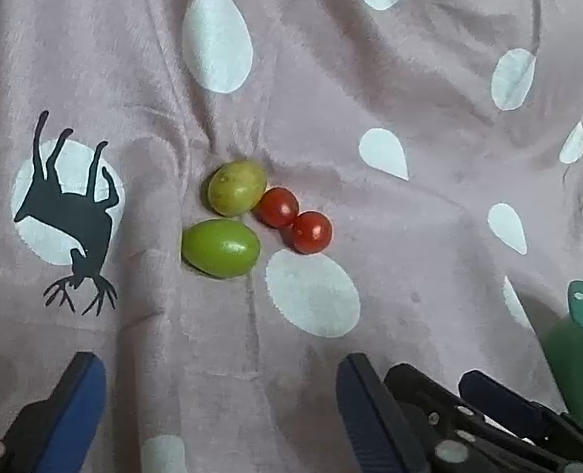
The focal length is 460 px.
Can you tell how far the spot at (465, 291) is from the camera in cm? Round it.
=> around 35 centimetres
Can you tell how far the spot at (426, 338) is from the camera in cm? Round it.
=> around 31 centimetres
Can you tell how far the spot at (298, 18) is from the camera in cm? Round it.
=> around 34 centimetres
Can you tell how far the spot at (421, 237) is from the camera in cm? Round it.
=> around 37 centimetres
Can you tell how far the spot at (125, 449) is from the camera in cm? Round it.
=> around 16 centimetres
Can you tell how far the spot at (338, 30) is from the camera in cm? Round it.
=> around 35 centimetres
